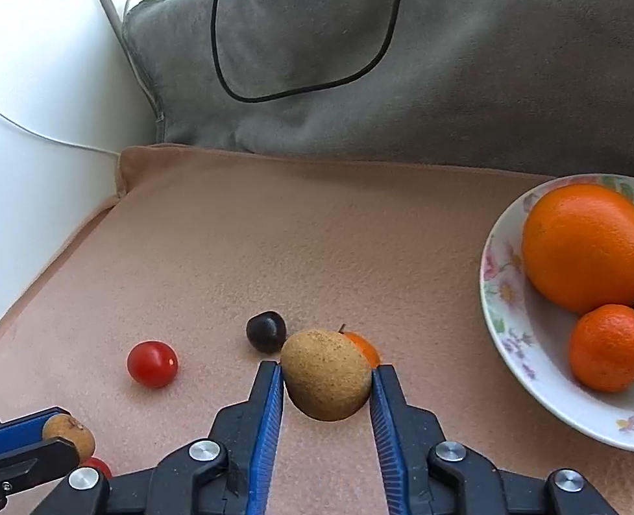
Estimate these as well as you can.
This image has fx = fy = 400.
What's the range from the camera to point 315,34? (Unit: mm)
254 mm
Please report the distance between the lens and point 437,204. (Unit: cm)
27.2 cm
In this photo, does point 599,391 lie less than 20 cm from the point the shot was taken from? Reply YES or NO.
YES
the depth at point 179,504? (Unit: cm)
6.0 cm
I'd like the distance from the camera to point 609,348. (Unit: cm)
13.0 cm
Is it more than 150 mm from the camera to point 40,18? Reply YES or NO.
YES
